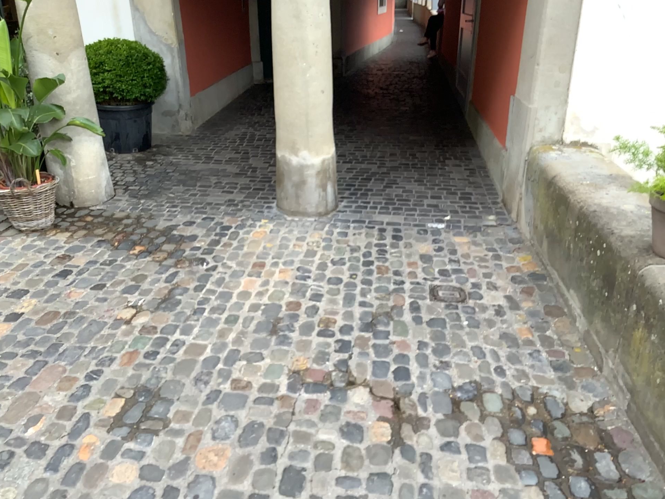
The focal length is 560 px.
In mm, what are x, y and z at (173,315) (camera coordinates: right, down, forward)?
(-802, 332, 2812)

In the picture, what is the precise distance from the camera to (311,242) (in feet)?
11.8

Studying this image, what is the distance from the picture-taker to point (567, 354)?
2526 millimetres

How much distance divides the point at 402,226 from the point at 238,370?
1.80 meters

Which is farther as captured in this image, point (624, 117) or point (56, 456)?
point (624, 117)

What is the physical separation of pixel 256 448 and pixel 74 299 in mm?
1495

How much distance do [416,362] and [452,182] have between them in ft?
7.84

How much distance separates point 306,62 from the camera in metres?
3.53

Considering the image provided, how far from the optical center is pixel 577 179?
9.64 ft

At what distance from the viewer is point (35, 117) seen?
3.69 metres

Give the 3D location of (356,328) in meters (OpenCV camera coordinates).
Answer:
(0.12, 0.39, 2.74)

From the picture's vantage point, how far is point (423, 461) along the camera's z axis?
78.2 inches

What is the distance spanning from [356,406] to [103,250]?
2.06 metres

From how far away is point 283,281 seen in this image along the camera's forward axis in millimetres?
3149

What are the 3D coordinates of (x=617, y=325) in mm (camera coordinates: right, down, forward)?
(1127, 302, 2226)

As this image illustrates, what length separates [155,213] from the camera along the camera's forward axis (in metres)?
4.03

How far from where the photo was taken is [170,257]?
3394 millimetres

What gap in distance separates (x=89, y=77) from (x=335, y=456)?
3369 mm

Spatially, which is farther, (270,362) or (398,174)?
(398,174)

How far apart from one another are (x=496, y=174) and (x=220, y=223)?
2167mm

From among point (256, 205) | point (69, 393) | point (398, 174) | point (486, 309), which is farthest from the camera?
point (398, 174)

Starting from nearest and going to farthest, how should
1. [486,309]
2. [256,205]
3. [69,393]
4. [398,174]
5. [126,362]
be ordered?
[69,393]
[126,362]
[486,309]
[256,205]
[398,174]

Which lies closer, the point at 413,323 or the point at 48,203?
the point at 413,323
